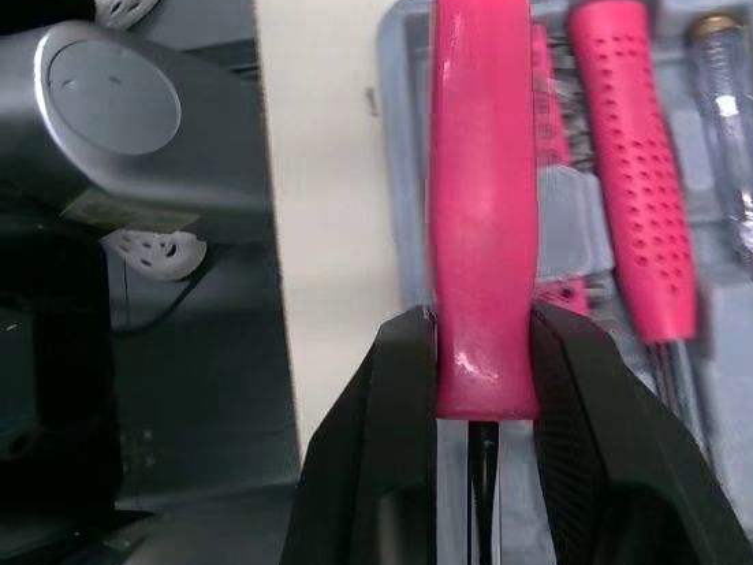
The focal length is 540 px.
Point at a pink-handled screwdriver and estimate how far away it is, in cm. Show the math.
Location: (483, 184)
Edges: (434, 283), (533, 282)
Apparent size = sqrt((533 - 434)^2 + (283 - 282)^2) = 99 px
Actual size ≈ 1.7 cm
Depth = focal length * actual size / apparent size = 540 * 1.7 / 99 = 9.3 cm
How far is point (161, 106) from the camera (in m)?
0.249
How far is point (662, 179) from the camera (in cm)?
14.5
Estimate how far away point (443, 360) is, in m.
0.089
